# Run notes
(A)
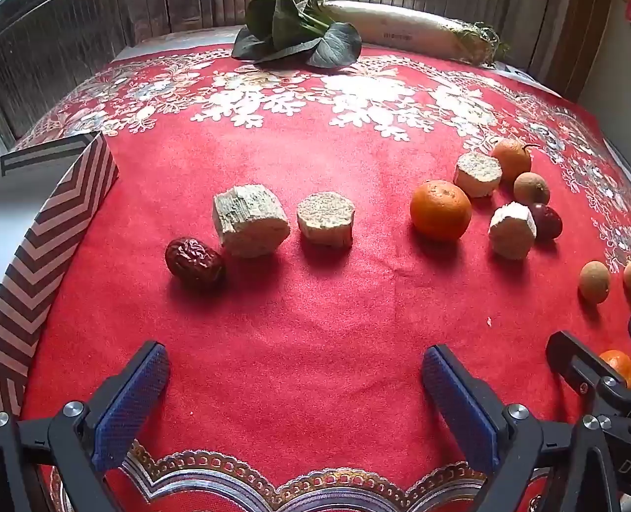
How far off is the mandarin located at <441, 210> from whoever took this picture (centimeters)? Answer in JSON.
{"result_cm": 13.4}
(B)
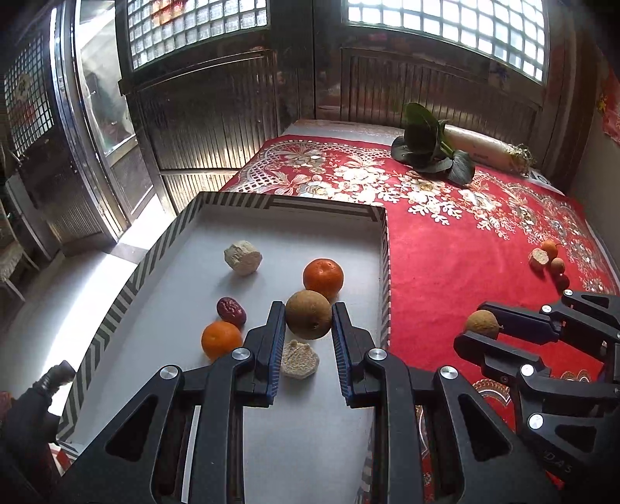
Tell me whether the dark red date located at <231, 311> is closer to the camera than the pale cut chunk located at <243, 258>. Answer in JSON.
{"result": true}
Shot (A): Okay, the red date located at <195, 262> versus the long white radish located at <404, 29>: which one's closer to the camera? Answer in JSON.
{"result": "red date"}
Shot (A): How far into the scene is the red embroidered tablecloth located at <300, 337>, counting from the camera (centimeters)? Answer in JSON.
{"result_cm": 11.6}
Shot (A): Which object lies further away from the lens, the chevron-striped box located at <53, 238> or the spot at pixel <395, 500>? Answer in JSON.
{"result": "chevron-striped box located at <53, 238>"}
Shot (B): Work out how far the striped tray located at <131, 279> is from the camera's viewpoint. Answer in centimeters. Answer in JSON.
{"result_cm": 17.8}
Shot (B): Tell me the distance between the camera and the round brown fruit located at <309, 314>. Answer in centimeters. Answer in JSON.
{"result_cm": 10.8}
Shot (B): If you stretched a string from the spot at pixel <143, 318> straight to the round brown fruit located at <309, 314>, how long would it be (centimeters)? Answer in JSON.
{"result_cm": 17.9}
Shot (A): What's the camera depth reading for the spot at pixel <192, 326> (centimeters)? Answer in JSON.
{"result_cm": 11.5}
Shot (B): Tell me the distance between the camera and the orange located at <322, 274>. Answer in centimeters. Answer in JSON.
{"result_cm": 18.8}
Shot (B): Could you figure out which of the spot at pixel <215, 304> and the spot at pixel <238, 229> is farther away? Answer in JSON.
{"result": "spot at pixel <238, 229>"}
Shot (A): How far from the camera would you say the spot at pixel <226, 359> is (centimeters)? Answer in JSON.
{"result_cm": 10.9}
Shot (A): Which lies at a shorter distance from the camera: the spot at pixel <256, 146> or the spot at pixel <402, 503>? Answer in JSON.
{"result": "spot at pixel <402, 503>"}
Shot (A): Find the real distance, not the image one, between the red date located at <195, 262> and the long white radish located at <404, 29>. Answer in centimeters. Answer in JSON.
{"result_cm": 42.0}
